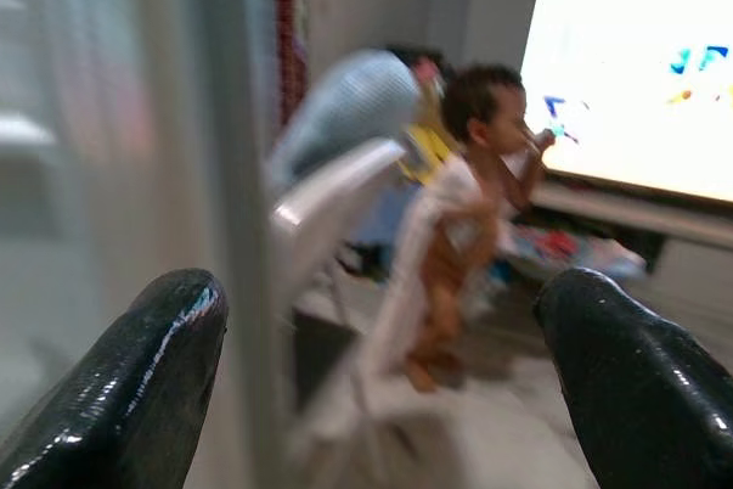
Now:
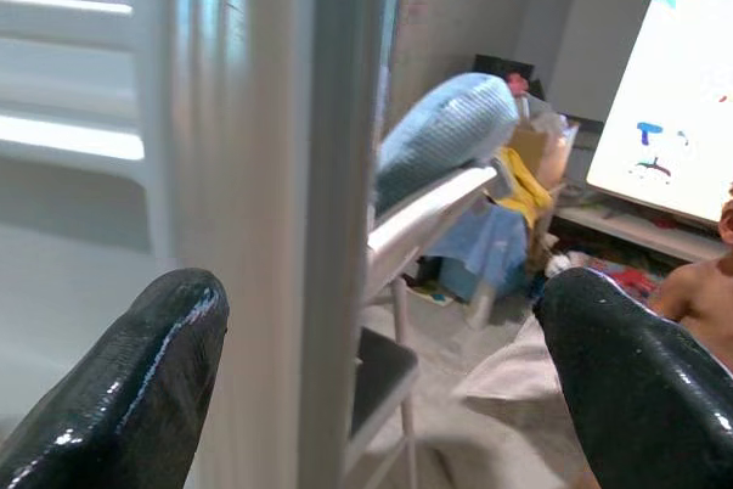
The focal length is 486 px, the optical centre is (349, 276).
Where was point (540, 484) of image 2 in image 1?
[494, 442]
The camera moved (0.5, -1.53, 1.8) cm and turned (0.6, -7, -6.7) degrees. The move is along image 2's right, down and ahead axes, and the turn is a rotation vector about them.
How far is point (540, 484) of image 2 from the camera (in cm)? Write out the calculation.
In image 1: (494, 442)
Lens distortion: small
Corrected for the turn = (494, 442) rotated by (-0.6, 7, 6.7) degrees = (540, 475)
Disparity in y = 475 - 484 = -9 px, too small to triangulate
Estimated depth: about 107.6 cm
